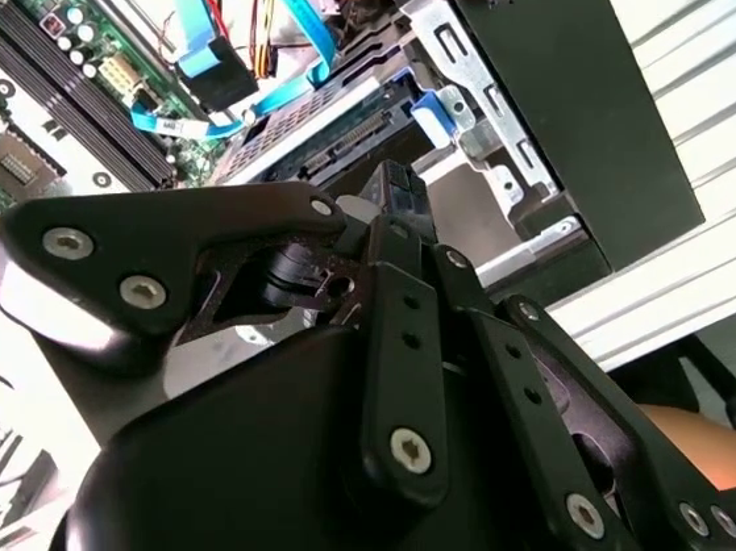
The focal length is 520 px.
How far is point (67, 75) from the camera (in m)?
0.300
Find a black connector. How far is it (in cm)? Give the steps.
Pixel: (228, 83)
Edge pixels: (194, 94), (242, 60)
Size in pixels = √((242 - 194)² + (94 - 60)²) = 59 px
True size ≈ 1.4 cm
Depth = focal length × true size / size in pixels = 520 × 1.4 / 59 = 12.3 cm
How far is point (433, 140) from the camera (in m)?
0.176
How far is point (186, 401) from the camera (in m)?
0.065
